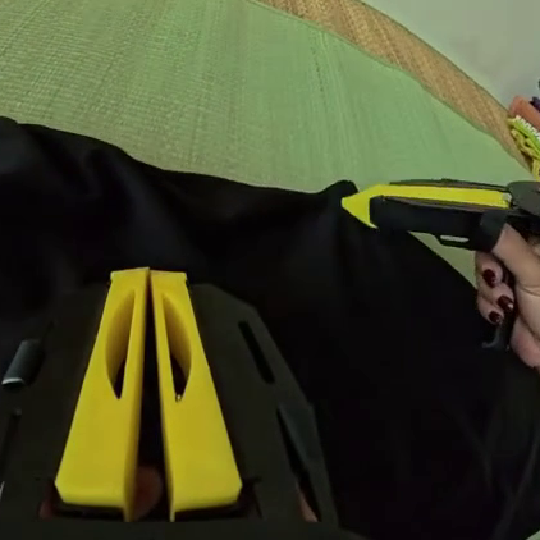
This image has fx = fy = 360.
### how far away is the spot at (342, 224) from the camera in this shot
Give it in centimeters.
It's about 38.9 cm away.

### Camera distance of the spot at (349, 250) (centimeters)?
Looks like 38.0 cm.

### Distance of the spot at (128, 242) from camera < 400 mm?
Yes

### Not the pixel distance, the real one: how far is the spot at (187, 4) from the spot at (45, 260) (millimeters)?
Around 555 mm, point to point.

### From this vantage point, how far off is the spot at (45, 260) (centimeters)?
That's 19.7 cm.

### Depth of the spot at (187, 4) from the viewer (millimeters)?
The depth is 518 mm.

